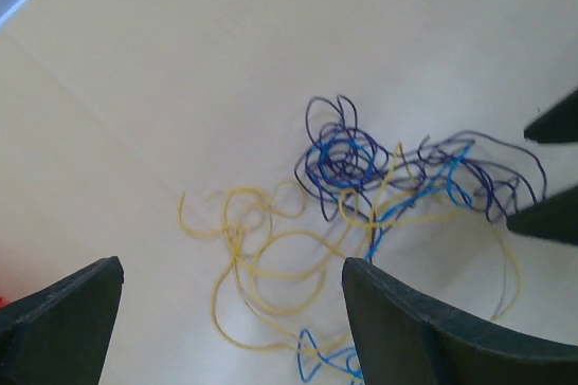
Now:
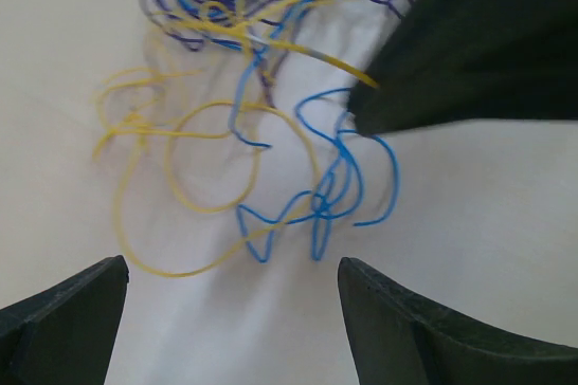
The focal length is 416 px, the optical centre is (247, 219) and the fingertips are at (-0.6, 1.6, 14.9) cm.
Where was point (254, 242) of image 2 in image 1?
[303, 359]
